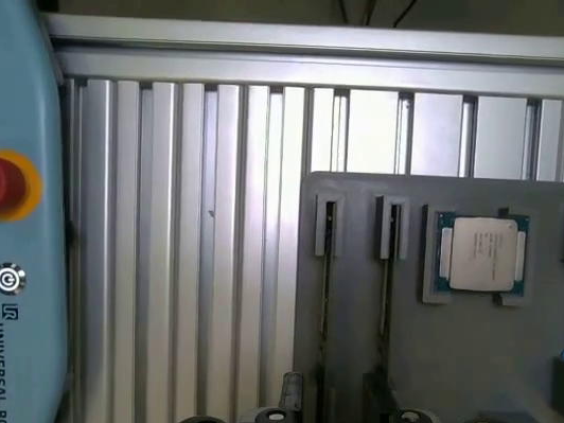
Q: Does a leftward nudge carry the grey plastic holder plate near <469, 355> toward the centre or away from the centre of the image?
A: Toward the centre.
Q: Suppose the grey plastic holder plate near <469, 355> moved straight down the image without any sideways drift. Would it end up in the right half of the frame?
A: Yes.
